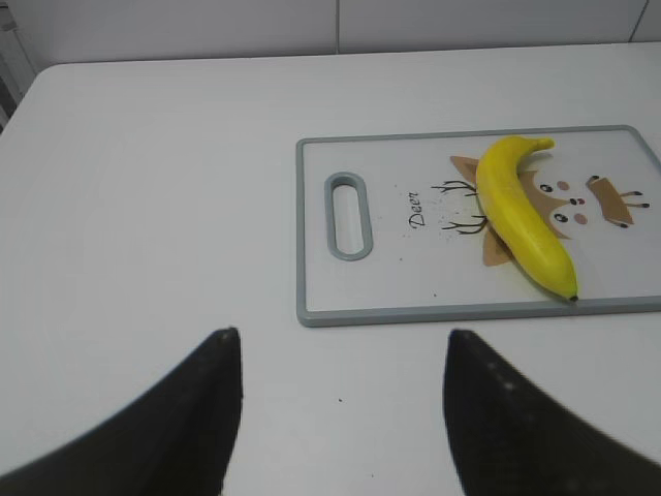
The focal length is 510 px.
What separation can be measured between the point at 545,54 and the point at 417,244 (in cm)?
38.9

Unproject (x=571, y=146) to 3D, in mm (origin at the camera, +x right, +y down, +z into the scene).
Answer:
(250, -90, 536)

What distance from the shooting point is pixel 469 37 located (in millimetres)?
677

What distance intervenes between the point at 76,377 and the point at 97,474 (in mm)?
353

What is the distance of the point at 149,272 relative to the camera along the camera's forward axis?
0.43 metres

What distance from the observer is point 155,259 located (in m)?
0.44

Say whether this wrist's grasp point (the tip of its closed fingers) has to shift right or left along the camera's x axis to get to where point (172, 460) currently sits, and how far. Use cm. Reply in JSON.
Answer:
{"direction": "left", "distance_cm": 2.6}

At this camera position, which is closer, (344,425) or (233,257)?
(344,425)

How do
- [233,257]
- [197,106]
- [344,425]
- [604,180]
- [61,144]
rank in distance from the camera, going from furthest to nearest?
1. [197,106]
2. [61,144]
3. [604,180]
4. [233,257]
5. [344,425]

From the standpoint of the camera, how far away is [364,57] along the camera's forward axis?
2.193 ft

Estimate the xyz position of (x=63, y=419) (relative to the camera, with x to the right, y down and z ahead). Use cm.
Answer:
(-18.5, 12.8, 35.1)

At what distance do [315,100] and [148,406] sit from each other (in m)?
0.55

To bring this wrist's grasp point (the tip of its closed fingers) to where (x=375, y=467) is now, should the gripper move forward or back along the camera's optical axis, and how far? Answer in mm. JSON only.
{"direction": "forward", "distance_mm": 209}

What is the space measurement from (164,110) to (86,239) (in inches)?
7.86

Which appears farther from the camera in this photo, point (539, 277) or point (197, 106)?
point (197, 106)

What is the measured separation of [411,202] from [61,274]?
12.40 inches

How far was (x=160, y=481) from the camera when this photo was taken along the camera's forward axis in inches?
2.80

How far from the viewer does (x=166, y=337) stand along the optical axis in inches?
15.44

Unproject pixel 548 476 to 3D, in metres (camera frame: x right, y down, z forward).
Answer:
(0.028, 0.032, 0.066)

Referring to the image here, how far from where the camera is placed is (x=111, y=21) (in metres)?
0.63

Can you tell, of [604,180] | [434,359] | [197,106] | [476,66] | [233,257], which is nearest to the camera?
[434,359]

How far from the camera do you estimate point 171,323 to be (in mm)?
401

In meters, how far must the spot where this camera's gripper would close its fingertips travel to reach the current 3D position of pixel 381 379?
0.26

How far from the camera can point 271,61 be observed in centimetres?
66.2

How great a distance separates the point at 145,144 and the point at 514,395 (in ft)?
1.74

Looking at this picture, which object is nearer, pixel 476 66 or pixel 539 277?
pixel 539 277

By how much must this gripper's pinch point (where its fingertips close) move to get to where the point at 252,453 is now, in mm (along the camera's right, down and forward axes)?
(-56, 113, 215)
